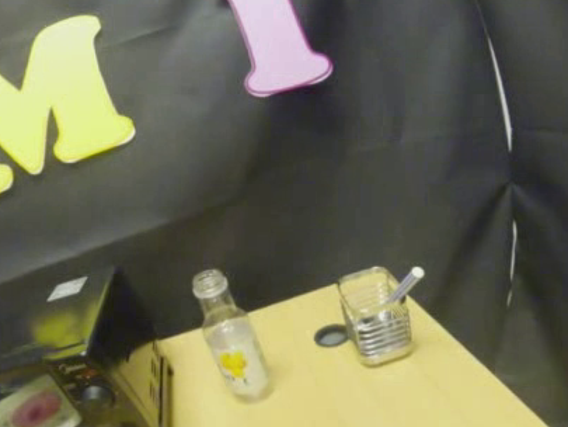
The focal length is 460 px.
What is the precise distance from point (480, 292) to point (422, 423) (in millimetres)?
639

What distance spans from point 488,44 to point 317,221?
1.922 ft

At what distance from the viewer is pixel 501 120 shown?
2.904 feet

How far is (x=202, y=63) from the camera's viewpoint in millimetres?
761

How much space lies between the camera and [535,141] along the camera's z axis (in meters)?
0.806

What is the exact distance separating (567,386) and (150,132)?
3.689 ft

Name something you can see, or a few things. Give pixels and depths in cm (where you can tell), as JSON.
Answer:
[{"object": "oven", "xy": [4, 319], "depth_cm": 52.3}, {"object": "plate", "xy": [30, 410]}]

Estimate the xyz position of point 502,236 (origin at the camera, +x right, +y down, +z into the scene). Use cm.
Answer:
(50.7, 4.7, 95.8)

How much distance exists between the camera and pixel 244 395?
21.00 inches

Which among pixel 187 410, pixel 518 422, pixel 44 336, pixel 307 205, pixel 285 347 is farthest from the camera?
pixel 307 205

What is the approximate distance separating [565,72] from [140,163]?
2.623 ft

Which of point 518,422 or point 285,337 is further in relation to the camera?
point 285,337

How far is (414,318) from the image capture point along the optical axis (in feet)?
2.085

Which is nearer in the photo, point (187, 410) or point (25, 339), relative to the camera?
point (25, 339)

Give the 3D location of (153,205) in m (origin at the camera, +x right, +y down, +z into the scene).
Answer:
(-0.236, -0.020, 0.797)

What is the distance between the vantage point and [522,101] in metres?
0.800

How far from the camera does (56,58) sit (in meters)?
0.705

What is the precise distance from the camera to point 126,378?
44.4cm
